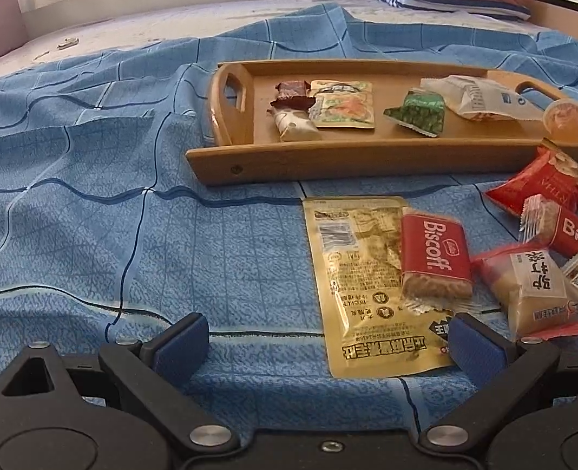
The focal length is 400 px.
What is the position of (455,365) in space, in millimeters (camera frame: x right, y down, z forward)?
(64, 52, 143)

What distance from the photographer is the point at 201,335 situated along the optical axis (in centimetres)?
13.8

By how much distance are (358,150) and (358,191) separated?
2.7 centimetres

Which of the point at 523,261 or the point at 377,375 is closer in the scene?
the point at 377,375

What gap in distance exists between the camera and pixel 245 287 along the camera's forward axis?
0.187 meters

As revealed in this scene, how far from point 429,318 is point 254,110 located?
0.262 m

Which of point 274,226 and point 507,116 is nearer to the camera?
point 274,226

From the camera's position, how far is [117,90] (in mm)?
438

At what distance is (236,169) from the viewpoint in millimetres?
260

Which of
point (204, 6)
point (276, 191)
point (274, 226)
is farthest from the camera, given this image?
point (204, 6)

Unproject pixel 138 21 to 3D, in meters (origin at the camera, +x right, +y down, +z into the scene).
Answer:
(-0.522, -0.698, 1.151)

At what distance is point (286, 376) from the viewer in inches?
5.58

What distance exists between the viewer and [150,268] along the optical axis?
0.648 feet

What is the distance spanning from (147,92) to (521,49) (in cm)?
68.0

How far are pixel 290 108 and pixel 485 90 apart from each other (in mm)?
184

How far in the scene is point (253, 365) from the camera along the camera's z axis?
149 millimetres

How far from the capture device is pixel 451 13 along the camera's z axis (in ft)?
3.825

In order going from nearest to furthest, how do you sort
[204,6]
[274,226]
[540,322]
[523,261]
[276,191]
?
[540,322], [523,261], [274,226], [276,191], [204,6]

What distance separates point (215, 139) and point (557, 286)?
22.6 centimetres

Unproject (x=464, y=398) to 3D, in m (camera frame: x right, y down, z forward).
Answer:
(0.061, 0.059, 0.126)

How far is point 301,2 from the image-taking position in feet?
4.294

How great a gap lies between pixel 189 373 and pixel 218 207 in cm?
13.4

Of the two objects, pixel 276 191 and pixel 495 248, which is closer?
pixel 495 248
